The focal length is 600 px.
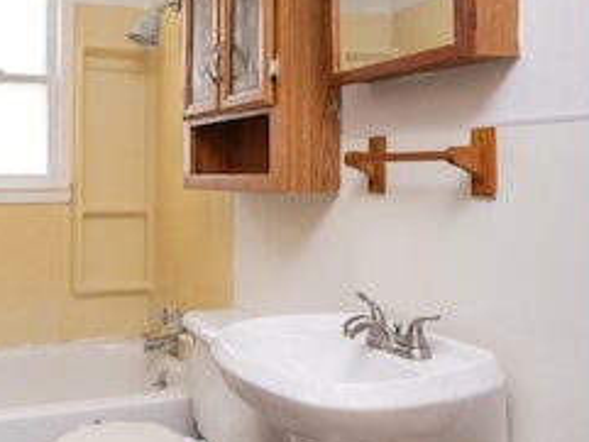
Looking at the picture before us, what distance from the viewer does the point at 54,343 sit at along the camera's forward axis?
2.58 meters

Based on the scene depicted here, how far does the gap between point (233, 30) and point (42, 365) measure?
66.1 inches

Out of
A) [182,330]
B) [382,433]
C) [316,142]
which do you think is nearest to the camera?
[382,433]

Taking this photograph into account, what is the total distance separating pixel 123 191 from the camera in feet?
9.08

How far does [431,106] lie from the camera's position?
1427 mm

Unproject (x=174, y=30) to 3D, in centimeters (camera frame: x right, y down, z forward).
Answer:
(-53, -83, 255)

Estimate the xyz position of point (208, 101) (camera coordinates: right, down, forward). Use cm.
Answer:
(-29, -38, 189)

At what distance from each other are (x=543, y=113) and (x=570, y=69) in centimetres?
8

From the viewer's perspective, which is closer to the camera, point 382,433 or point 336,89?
point 382,433

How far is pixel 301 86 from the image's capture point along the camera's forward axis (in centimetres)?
160

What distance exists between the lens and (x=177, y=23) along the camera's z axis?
8.29 feet

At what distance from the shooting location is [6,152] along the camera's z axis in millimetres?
2479

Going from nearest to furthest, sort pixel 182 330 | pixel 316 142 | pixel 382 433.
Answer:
1. pixel 382 433
2. pixel 316 142
3. pixel 182 330

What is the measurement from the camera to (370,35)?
149cm

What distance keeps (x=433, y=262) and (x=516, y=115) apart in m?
0.34

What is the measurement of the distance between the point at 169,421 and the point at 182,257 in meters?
0.73

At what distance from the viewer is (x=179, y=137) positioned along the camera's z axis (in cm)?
252

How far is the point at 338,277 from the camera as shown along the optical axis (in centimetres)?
170

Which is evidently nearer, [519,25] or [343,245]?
[519,25]

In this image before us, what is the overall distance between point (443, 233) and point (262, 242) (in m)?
0.74

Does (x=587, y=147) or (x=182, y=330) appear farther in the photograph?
(x=182, y=330)

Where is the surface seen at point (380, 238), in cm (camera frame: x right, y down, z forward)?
(17, 4, 157)

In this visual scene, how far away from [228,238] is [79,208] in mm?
846
